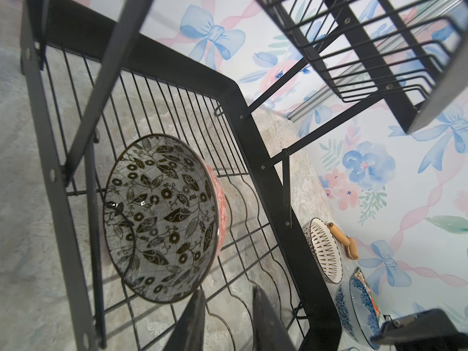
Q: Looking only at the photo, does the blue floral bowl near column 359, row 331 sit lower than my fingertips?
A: Yes.
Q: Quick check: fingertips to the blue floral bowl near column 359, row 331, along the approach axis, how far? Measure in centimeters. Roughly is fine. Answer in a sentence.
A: The fingertips would draw even with the blue floral bowl near column 359, row 331 after a forward move of 14 centimetres.
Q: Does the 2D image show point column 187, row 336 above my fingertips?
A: No.
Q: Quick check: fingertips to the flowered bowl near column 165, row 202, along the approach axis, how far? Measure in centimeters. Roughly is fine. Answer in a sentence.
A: The fingertips would draw even with the flowered bowl near column 165, row 202 after a forward move of 10 centimetres.
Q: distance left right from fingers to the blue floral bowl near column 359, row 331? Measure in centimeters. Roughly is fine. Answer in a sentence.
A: The side offset from the fingertips to the blue floral bowl near column 359, row 331 works out to 23 centimetres to the right.
